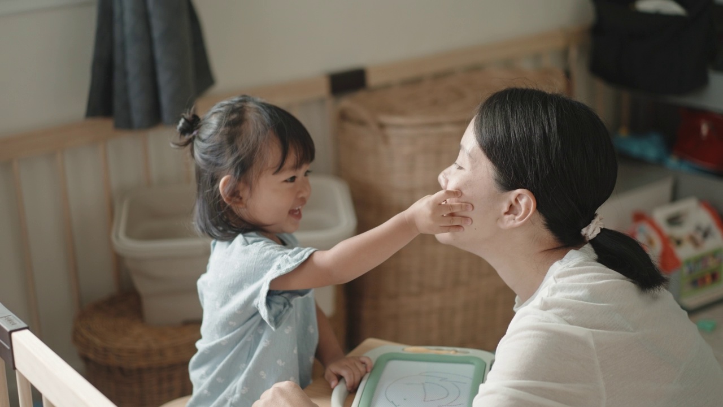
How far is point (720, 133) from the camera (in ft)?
9.58

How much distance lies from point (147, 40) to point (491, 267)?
1219mm

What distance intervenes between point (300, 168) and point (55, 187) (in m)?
1.04

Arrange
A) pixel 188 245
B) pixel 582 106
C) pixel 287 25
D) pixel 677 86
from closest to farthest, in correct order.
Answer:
pixel 582 106 → pixel 188 245 → pixel 287 25 → pixel 677 86

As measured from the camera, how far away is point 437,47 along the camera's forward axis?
2.66 metres

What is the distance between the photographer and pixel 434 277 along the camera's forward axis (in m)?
2.33

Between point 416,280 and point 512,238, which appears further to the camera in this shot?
point 416,280

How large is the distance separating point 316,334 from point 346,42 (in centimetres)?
135

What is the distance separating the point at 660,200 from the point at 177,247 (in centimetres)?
196

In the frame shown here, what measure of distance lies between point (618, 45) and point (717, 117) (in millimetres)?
501

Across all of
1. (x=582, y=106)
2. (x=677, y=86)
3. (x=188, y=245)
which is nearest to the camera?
(x=582, y=106)

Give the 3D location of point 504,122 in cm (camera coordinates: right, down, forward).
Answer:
(20, -11, 106)

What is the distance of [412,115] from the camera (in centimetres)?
223

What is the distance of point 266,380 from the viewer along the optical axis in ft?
3.95

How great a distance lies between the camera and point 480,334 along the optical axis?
96.7 inches

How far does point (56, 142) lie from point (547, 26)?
1889 millimetres

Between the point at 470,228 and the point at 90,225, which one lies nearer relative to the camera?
the point at 470,228

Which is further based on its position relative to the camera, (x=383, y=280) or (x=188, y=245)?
(x=383, y=280)

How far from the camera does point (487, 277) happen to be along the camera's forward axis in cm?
237

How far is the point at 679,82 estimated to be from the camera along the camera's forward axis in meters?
2.75

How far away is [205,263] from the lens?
1962 mm

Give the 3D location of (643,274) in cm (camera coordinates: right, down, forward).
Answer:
(39, 10, 103)

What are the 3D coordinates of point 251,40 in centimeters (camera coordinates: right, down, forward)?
(-33, -49, 224)
